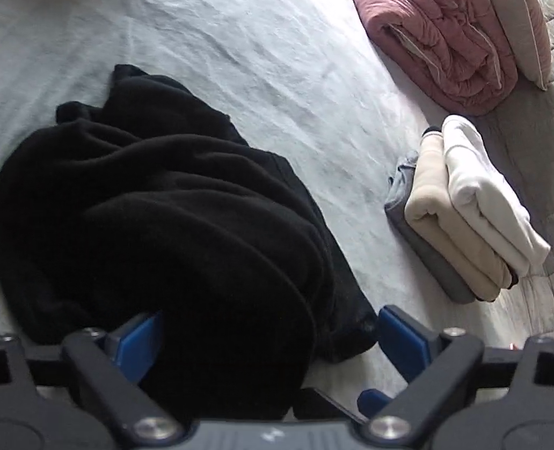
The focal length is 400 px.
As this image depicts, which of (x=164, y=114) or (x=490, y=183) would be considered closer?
(x=164, y=114)

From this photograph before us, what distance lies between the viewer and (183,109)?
0.233 meters

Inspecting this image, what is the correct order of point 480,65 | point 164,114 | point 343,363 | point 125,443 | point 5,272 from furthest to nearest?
point 480,65, point 343,363, point 164,114, point 5,272, point 125,443

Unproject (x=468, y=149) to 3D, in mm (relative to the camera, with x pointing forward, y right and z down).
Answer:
(447, 235, -91)

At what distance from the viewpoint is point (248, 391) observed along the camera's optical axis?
167mm

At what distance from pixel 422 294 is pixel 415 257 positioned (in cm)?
5.2

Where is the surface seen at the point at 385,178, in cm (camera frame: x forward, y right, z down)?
(50.5, 14.1, -5.9)

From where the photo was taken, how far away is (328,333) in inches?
9.91

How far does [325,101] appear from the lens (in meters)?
0.467

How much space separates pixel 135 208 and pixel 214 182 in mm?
49

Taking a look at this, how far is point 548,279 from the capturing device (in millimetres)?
789

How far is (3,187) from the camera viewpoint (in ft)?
0.489

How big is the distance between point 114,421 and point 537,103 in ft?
4.175

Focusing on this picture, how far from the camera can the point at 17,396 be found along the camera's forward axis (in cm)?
6.2

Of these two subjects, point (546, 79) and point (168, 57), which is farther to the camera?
point (546, 79)

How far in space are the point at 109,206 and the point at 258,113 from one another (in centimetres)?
22.4

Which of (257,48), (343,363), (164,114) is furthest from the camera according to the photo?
(257,48)

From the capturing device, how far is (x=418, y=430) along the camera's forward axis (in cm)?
6.2

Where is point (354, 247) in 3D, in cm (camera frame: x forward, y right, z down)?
(37.0, 7.2, 2.1)

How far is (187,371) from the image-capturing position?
0.528 feet

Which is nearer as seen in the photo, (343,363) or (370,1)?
(343,363)

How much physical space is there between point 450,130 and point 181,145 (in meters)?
0.399

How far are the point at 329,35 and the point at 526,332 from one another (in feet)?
2.335
